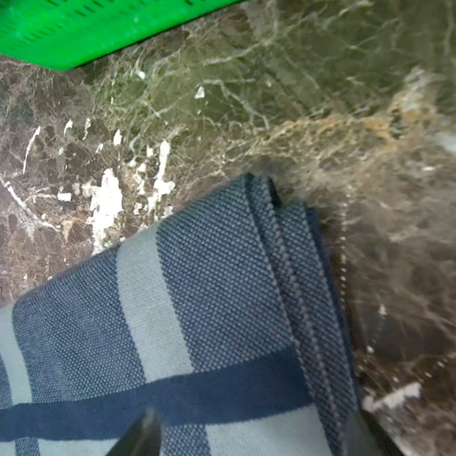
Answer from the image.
<question>How far the fingers are from the green basket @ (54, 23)? Answer in a sentence.</question>
<answer>It measures 211 mm.</answer>
